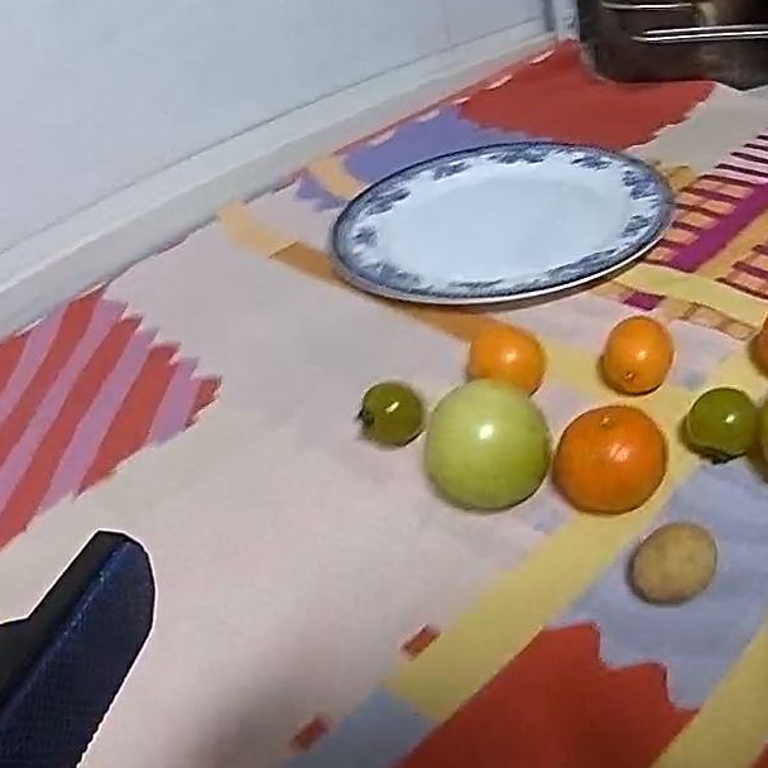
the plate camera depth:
49.8 centimetres
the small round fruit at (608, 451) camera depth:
27.5 centimetres
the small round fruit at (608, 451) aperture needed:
4.1 centimetres
